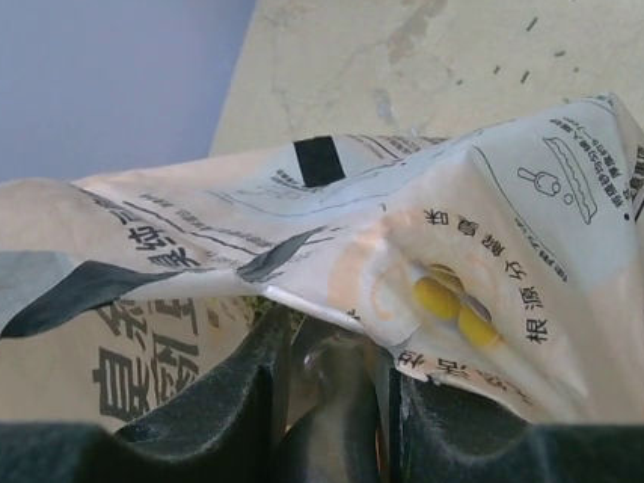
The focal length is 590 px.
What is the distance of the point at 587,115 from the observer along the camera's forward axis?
16.8 centimetres

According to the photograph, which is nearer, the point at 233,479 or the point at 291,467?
the point at 233,479

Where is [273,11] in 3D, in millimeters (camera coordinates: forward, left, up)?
(574, 46, 221)

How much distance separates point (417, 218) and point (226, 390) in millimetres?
55

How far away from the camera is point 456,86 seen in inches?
13.40

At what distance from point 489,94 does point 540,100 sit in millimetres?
36

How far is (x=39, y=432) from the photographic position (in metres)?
0.035

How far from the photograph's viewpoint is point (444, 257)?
120 mm

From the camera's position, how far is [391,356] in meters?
0.107

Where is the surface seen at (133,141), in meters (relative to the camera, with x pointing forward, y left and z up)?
(0.655, 0.206, 0.109)

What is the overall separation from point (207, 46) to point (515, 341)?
1.949 feet

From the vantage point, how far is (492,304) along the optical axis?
0.120 m

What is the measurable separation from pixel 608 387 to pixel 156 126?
602mm

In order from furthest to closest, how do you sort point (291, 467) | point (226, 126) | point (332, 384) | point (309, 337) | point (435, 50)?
1. point (226, 126)
2. point (435, 50)
3. point (309, 337)
4. point (332, 384)
5. point (291, 467)

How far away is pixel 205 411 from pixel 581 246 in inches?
4.19

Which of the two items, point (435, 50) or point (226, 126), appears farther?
point (226, 126)

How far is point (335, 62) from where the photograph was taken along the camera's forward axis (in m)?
0.462

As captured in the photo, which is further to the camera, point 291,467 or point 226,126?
point 226,126

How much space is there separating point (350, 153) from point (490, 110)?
10.8 centimetres

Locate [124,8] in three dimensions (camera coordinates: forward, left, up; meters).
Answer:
(0.593, 0.195, 0.230)

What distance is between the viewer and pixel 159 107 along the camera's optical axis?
0.651 meters

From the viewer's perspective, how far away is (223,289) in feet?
0.433

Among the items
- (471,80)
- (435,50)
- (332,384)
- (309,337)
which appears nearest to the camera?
(332,384)
